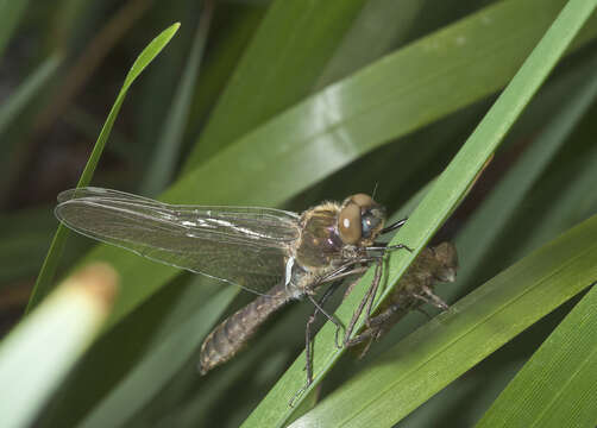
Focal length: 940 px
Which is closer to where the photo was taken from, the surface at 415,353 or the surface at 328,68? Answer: The surface at 415,353
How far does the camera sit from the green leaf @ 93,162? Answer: About 0.124 m
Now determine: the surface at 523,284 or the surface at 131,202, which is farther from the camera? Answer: The surface at 131,202
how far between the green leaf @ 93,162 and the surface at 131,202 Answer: About 0.027 m
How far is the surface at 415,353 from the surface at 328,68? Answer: About 0.069 m
